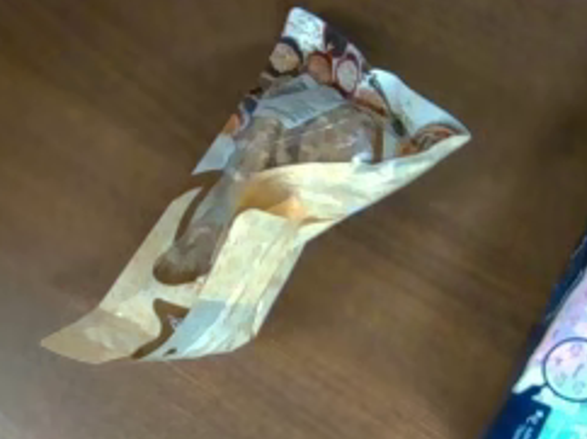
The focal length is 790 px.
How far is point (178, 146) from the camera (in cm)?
43.1
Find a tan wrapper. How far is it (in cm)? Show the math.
Location: (299, 195)
Endpoints: (166, 358), (382, 71)
Apparent size = sqrt((382 - 166)^2 + (358 - 71)^2) = 359 px
Actual size: about 16.6 cm
Distance = focal length * actual size / apparent size = 790 * 16.6 / 359 = 36.5 cm
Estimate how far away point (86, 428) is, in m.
0.42
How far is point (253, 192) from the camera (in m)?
0.37
